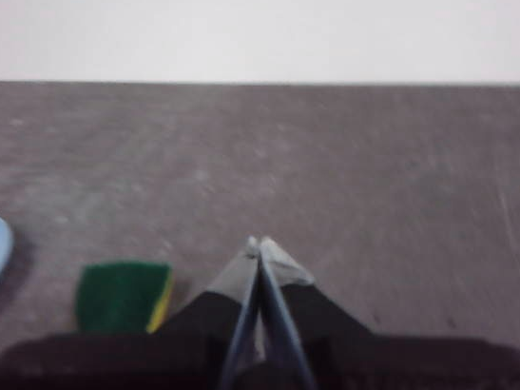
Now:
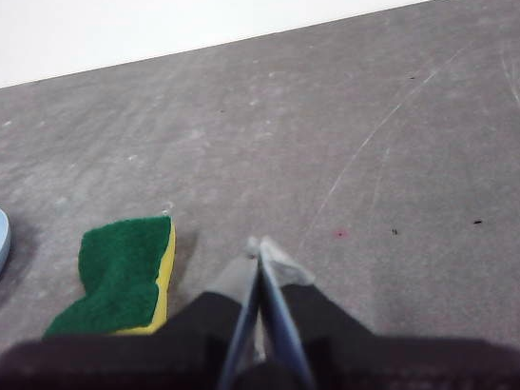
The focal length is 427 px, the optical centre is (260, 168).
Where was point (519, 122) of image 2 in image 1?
[504, 231]
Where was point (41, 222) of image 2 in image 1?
[40, 239]
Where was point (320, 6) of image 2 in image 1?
[337, 68]
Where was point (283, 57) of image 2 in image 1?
[294, 112]
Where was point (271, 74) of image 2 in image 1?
[281, 127]
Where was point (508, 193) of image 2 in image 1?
[484, 302]
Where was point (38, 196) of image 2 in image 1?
[39, 209]
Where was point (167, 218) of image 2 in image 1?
[166, 265]
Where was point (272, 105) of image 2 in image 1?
[278, 160]
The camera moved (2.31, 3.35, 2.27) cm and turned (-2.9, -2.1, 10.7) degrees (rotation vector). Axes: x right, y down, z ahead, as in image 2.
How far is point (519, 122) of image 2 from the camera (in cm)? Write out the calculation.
In image 1: (504, 231)
Lens distortion: small
With the camera's turn undone = (504, 231) rotated by (2.9, 2.1, -10.7) degrees = (530, 162)
Disparity in y = 162 − 122 = 40 px
Pixels from centre = 162 − 168 = -6 px
Depth = (focal length × move down − pixels from centre × move ahead) ÷ disparity = (427 × 3.35 − (-6) × 2.27) ÷ 40 = (1430.45 − (-13.62)) ÷ 40 = 1444.07 ÷ 40 = 36.1 cm
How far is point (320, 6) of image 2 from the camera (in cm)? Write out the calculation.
In image 1: (337, 68)
Lens distortion: small
With the camera's turn undone = (337, 68) rotated by (2.9, 2.1, -10.7) degrees = (332, 30)
Disparity in y = 30 − 6 = 24 px
Pixels from centre = 30 − 168 = -138 px
Depth = (focal length × move down − pixels from centre × move ahead) ÷ disparity = (427 × 3.35 − (-138) × 2.27) ÷ 24 = (1430.45 − (-313.26)) ÷ 24 = 1743.71 ÷ 24 = 72.7 cm
